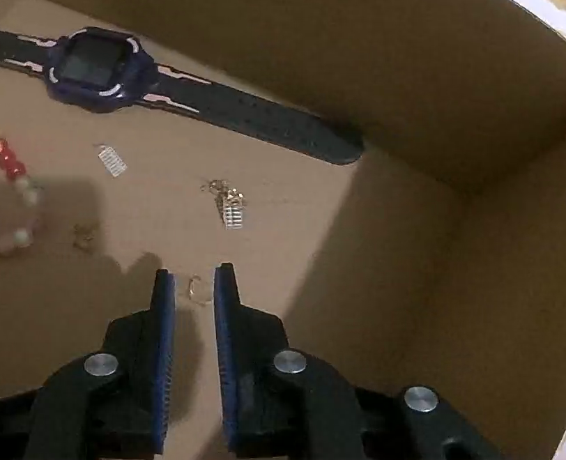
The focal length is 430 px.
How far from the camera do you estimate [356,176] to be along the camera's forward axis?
0.652ft

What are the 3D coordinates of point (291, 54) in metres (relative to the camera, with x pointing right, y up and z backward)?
(0.006, 0.072, -0.168)

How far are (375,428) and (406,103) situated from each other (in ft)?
0.418

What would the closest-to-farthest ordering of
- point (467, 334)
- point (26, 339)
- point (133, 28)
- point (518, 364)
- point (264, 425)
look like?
point (264, 425)
point (518, 364)
point (467, 334)
point (26, 339)
point (133, 28)

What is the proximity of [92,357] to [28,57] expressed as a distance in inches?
7.39

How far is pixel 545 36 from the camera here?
99 mm

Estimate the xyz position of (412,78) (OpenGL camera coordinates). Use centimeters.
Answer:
(5.0, 5.4, -14.7)

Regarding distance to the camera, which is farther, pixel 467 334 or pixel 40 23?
pixel 40 23

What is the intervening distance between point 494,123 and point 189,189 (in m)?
0.132

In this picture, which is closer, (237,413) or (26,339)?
(237,413)

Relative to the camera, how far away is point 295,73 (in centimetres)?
17.9

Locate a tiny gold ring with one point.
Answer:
[192, 286]

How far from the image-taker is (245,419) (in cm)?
7.3

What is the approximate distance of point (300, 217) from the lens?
19.2 centimetres

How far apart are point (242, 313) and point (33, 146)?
0.503 ft

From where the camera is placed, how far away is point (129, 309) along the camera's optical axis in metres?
0.176

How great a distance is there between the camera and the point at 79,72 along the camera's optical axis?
18.0 cm

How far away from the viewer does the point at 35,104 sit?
0.617ft
